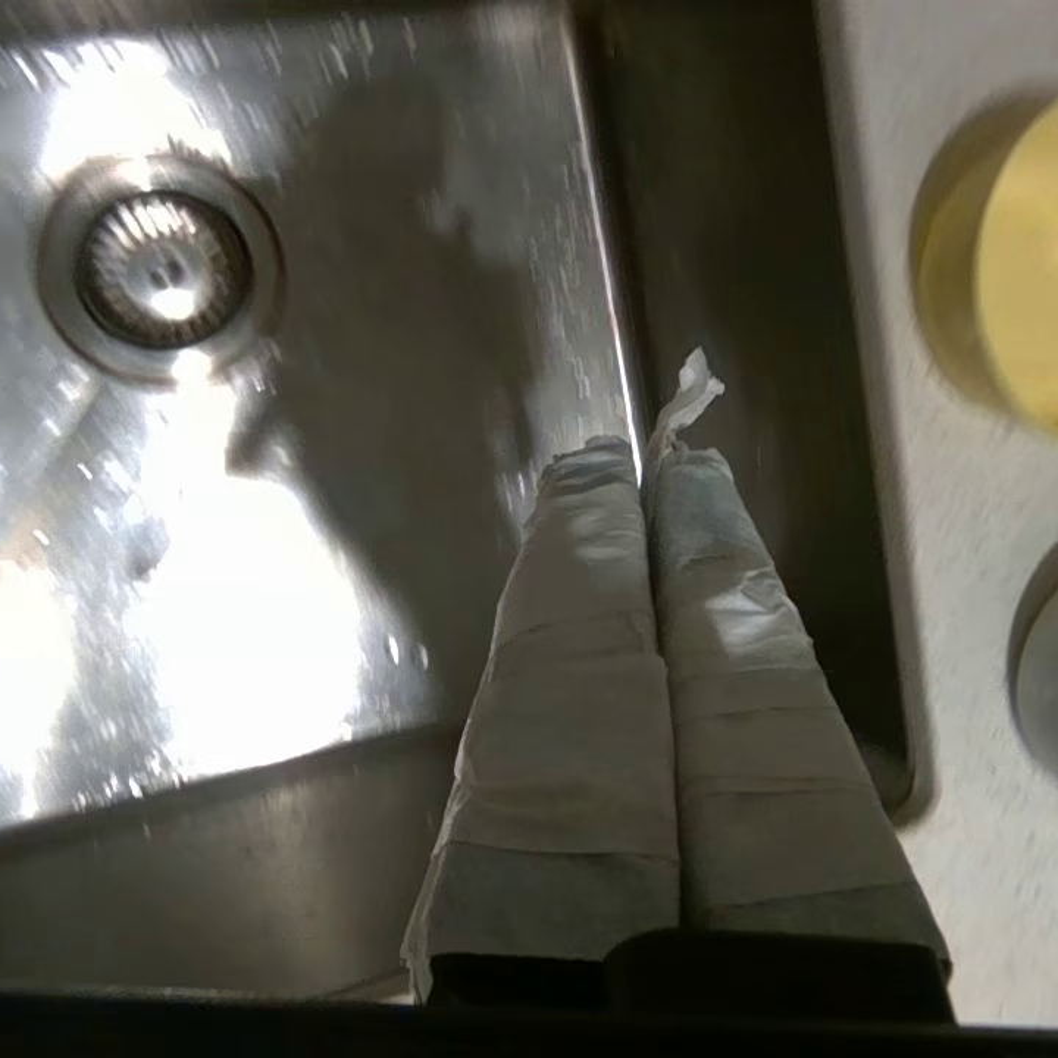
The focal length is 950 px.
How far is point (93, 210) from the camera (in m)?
0.462
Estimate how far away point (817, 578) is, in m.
0.404
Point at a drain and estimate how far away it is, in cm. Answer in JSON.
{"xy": [159, 252], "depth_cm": 47.4}
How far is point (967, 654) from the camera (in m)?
0.362
